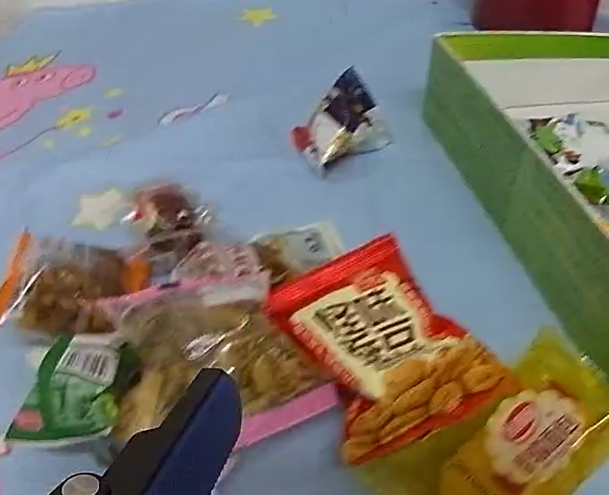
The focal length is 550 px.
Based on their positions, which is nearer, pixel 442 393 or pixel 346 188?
pixel 442 393

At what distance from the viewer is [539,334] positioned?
232 mm

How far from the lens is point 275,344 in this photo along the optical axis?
206mm

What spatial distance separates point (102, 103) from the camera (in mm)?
430

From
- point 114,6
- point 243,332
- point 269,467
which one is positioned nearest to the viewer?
point 243,332

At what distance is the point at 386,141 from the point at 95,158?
20.9 centimetres

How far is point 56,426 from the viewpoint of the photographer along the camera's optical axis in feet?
0.655

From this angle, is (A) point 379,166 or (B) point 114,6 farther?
(B) point 114,6

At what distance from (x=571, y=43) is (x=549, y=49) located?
22mm

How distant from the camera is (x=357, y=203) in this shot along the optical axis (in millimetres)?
333

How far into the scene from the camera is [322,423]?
23.3 centimetres

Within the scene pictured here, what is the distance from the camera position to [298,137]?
38.1 cm

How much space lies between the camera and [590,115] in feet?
1.332

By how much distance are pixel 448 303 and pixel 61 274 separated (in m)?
0.195

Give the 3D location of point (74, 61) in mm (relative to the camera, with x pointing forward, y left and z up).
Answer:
(493, 237, 177)

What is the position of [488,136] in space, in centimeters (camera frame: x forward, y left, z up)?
(30.2, -10.6, 6.5)

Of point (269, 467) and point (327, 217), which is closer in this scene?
point (269, 467)

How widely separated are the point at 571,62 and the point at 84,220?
380 millimetres

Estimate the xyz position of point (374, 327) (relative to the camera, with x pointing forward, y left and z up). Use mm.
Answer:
(231, -29, -34)

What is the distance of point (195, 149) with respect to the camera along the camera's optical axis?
0.375 meters

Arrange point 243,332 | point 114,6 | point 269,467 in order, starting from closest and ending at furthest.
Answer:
point 243,332 → point 269,467 → point 114,6

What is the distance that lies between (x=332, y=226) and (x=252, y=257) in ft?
0.220

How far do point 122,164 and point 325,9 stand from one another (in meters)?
0.312
